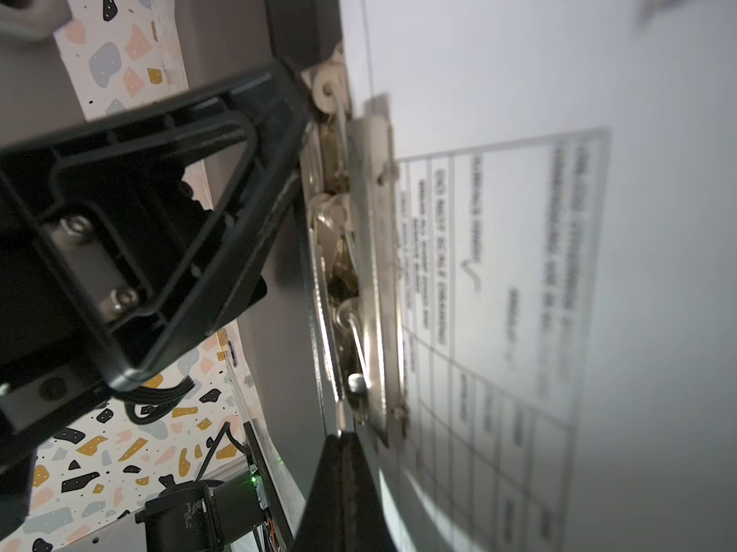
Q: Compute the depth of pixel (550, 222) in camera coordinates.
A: 1.6 in from the camera.
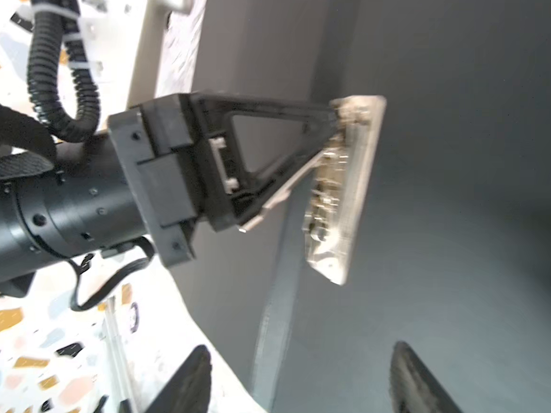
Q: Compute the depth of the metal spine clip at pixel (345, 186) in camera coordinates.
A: 7.0 in from the camera.
